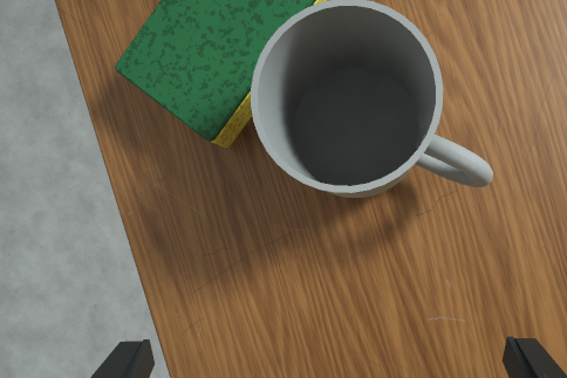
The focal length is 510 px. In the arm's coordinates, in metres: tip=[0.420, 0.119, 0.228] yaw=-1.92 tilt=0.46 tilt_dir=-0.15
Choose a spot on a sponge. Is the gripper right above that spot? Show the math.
Sponge: pixel (217, 35)
Going straight down, the gripper lands at: (360, 262)
Gap right in the picture ≈ -0.078 m
Gap up in the picture ≈ 0.128 m
Picture right, in the arm's axes = (cos(yaw), sin(yaw)) = (cos(-1.92), sin(-1.92)) = (-0.342, -0.940)
Picture up, in the arm's axes = (-sin(yaw), cos(yaw)) = (0.940, -0.342)
Move = gap right * picture right + gap up * picture up = -0.078 * (-0.342, -0.940) + 0.128 * (0.940, -0.342) = (0.147, 0.030) m
Goal = tip + move = (0.420, 0.119) + (0.147, 0.030) = (0.567, 0.149) m
Length of the move = sqrt(0.147^2 + 0.030^2) = 0.150 m
Lined up (within 0.02 m)? 0.150 >= 0.02, so no
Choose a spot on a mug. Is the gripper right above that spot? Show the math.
Mug: pixel (355, 102)
Going straight down, the gripper lands at: (360, 262)
Gap right in the picture ≈ -0.002 m
Gap up in the picture ≈ 0.097 m
Picture right, in the arm's axes = (cos(yaw), sin(yaw)) = (cos(-1.92), sin(-1.92)) = (-0.342, -0.940)
Picture up, in the arm's axes = (-sin(yaw), cos(yaw)) = (0.940, -0.342)
Move = gap right * picture right + gap up * picture up = -0.002 * (-0.342, -0.940) + 0.097 * (0.940, -0.342) = (0.092, -0.031) m
Goal = tip + move = (0.420, 0.119) + (0.092, -0.031) = (0.512, 0.088) m
Length of the move = sqrt(0.092^2 + (-0.031)^2) = 0.097 m
Lined up (within 0.02 m)? 0.097 >= 0.02, so no
